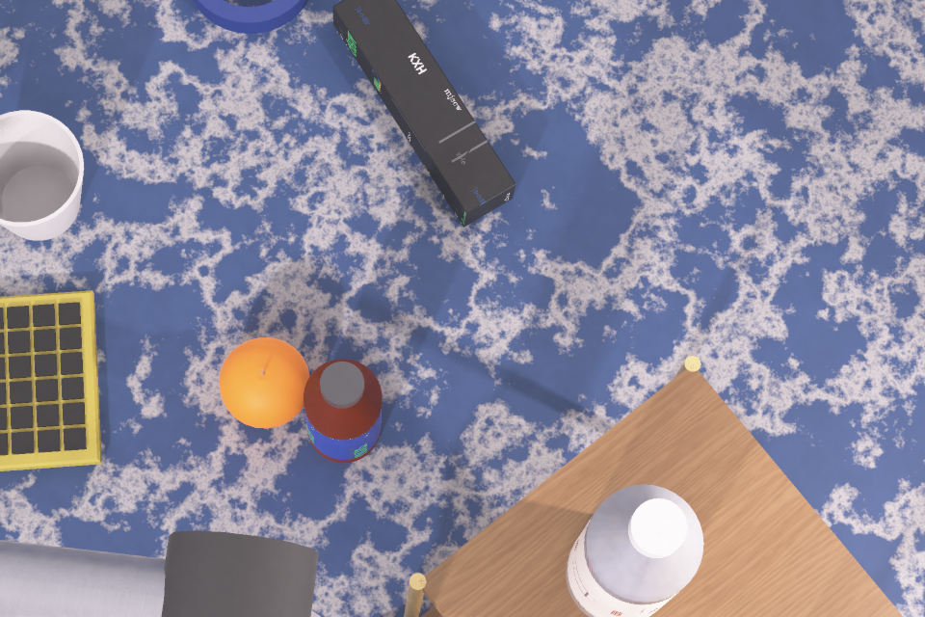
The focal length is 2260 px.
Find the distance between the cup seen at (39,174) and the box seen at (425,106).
1.0 feet

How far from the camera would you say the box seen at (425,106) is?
5.6 feet

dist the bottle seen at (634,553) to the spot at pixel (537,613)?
0.6 feet

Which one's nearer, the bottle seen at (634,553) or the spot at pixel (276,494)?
the bottle seen at (634,553)

